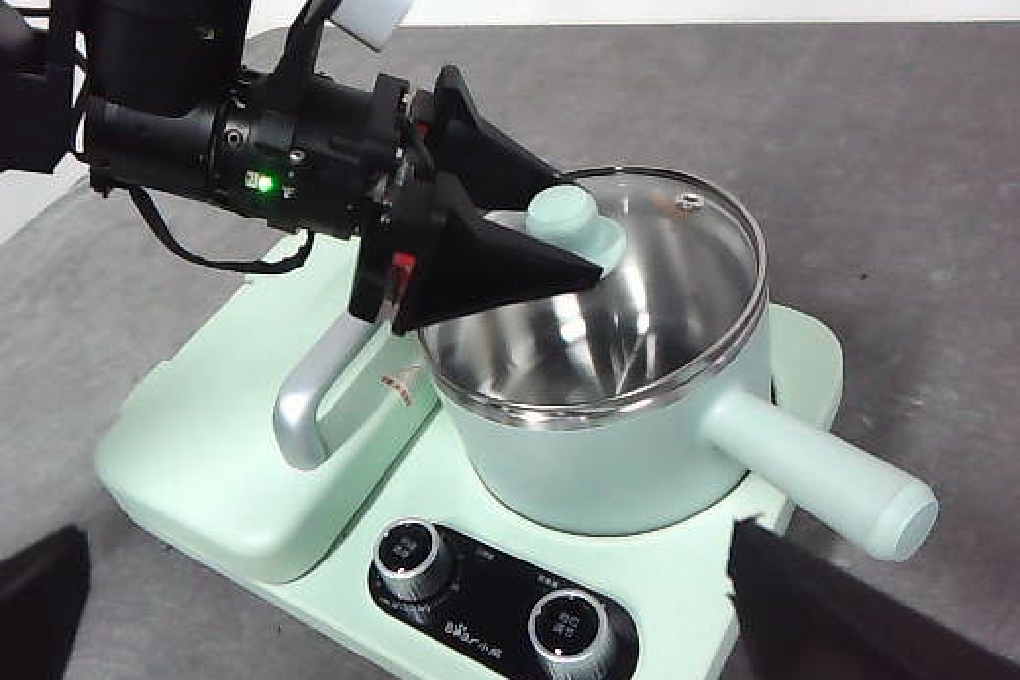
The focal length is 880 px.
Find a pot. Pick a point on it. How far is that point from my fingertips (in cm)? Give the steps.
Where the fingertips would meet: pixel (415, 552), depth ≈ 12.3 cm
Pot: pixel (609, 406), depth ≈ 34.1 cm
Forward = object depth − fingertip depth = 34.1 − 12.3 = 21.8 cm
Right of the fingertips ≈ 7.7 cm
Down from the fingertips ≈ -0.4 cm
Total distance = √(forward² + right² + down²) = √(21.8² + 7.7² + (-0.4)²) = 23.1 cm
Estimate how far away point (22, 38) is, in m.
0.31
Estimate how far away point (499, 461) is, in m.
0.40
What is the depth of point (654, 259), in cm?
39.1
